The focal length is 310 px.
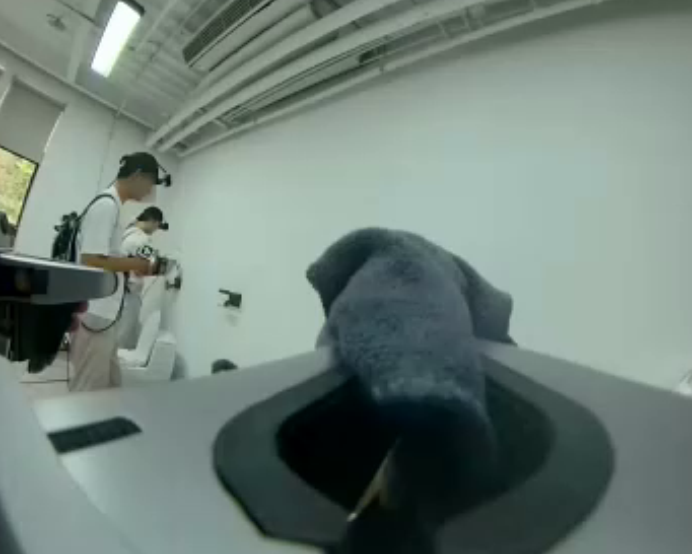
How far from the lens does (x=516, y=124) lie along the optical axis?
1016 mm

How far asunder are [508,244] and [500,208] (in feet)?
0.491

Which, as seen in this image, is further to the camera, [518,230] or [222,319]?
[222,319]

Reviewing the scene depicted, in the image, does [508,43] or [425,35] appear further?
[425,35]

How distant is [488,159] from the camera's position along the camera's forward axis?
3.584 ft

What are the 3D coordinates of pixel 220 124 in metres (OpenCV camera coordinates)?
(-1.228, -1.329, 2.623)

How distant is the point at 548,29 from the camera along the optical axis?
2.993 ft

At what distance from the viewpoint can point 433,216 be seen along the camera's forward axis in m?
1.234

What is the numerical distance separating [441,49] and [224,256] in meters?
2.018

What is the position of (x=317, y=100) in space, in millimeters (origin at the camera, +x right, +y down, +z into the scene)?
(-248, -1209, 1947)

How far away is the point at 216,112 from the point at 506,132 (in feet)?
7.641

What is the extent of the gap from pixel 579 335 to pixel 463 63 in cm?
135.7

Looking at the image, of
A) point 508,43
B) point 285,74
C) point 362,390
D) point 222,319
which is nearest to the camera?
point 362,390

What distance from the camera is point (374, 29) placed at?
120.2 centimetres

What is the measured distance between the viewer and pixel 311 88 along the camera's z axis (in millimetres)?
1898

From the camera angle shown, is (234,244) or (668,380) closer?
(668,380)

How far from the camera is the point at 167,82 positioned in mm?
2538

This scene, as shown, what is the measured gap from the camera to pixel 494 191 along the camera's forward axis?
3.492 feet

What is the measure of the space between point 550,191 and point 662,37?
2.946 feet

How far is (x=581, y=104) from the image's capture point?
0.832m

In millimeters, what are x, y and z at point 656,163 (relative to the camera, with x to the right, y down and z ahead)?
(1037, -325, 655)

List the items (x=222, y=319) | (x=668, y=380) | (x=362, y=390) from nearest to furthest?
1. (x=362, y=390)
2. (x=668, y=380)
3. (x=222, y=319)

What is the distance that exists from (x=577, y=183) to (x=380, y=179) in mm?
905
